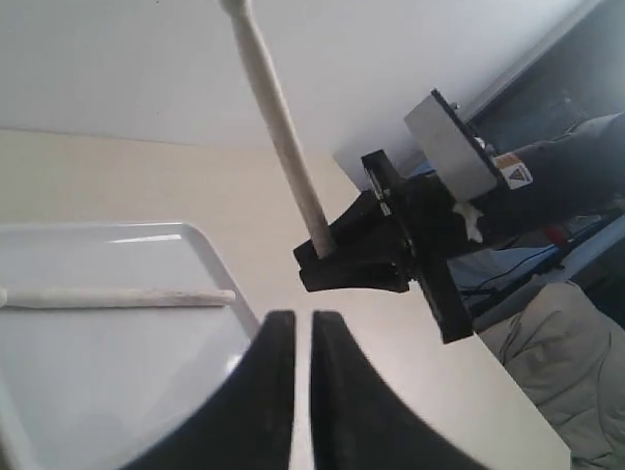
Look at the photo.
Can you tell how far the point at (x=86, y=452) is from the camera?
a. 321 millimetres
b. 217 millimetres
a. 321 millimetres
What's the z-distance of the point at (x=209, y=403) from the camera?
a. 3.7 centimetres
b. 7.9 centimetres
b. 7.9 centimetres
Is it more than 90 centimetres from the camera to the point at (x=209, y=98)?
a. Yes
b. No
b. No
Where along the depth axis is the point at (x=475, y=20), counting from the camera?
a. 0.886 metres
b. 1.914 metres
a. 0.886 metres
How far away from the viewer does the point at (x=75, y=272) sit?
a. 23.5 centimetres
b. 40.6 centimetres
b. 40.6 centimetres
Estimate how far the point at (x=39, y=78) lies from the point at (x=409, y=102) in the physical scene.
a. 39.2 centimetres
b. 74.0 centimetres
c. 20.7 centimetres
b. 74.0 centimetres
